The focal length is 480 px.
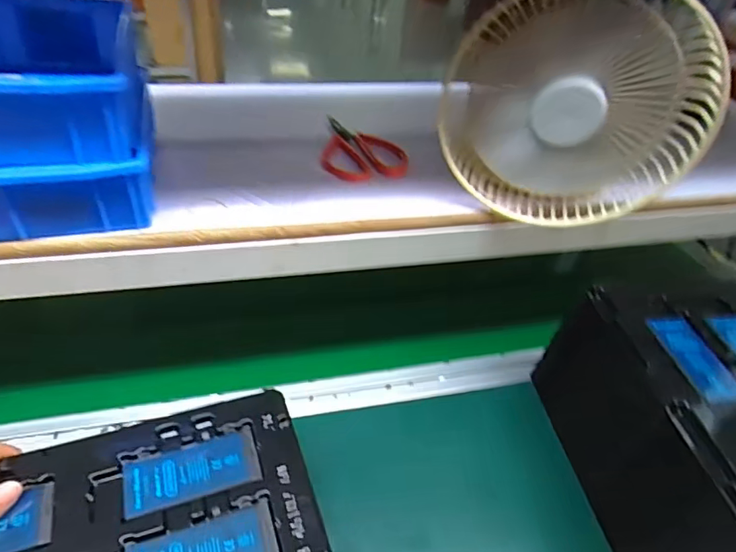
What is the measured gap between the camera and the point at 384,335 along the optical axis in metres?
0.910

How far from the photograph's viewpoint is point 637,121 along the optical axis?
16.11 inches

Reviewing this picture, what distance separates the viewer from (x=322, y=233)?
16.41 inches

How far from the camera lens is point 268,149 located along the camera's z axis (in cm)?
54.5

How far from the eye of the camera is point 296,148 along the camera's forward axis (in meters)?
0.545

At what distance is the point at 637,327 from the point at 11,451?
0.539 metres

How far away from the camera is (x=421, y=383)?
0.590 metres

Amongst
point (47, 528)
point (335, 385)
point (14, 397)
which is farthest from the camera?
point (14, 397)

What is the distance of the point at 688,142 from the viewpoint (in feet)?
1.258

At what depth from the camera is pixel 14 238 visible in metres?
0.343

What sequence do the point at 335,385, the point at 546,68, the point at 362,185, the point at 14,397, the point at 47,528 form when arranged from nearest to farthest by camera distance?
1. the point at 47,528
2. the point at 546,68
3. the point at 362,185
4. the point at 335,385
5. the point at 14,397

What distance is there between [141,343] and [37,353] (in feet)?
0.585

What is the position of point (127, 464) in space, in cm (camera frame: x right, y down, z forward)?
(-18.9, 14.7, 37.0)

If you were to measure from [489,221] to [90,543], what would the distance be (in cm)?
41.2

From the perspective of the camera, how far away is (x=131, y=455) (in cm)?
37.4

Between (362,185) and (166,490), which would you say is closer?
(166,490)

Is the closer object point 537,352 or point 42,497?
point 42,497

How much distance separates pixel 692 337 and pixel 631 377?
65 mm

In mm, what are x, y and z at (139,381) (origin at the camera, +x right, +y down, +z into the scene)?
(-464, 213, 957)

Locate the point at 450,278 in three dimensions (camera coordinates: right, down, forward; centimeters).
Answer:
(13.7, 0.4, 81.3)

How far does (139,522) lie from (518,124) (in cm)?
42.8

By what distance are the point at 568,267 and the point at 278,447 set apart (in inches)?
16.10
